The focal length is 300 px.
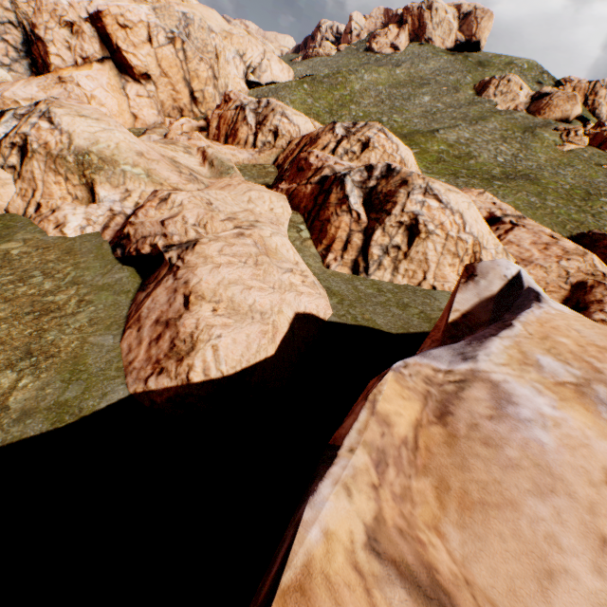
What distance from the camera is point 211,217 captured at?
54.5ft

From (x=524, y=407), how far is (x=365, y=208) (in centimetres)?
1862

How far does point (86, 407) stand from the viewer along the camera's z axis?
10.1 metres

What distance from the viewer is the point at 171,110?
52500mm

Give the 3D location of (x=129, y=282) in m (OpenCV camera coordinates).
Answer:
(-9.07, -1.11, 15.81)

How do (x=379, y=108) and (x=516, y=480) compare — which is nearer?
(x=516, y=480)

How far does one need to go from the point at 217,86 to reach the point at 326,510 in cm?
7116

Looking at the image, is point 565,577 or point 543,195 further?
point 543,195

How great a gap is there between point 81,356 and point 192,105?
57514mm

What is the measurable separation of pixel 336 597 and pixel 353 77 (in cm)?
9065

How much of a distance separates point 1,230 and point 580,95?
11472cm

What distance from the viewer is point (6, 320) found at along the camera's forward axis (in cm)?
1287

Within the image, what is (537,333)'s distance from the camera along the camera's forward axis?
6000 millimetres

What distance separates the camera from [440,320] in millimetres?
8891

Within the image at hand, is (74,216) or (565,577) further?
(74,216)

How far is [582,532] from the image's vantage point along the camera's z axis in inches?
129

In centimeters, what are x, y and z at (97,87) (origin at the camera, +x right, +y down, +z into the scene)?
(-2972, -3108, 4372)

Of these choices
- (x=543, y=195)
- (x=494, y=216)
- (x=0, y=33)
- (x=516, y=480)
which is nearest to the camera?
(x=516, y=480)

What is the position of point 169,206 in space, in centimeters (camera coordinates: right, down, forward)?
(-741, -537, 1677)

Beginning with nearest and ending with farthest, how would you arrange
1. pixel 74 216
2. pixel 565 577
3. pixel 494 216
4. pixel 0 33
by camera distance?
pixel 565 577 < pixel 74 216 < pixel 494 216 < pixel 0 33

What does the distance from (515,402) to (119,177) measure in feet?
80.0

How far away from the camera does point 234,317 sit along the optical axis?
11977 mm

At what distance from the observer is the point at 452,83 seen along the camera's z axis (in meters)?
76.9
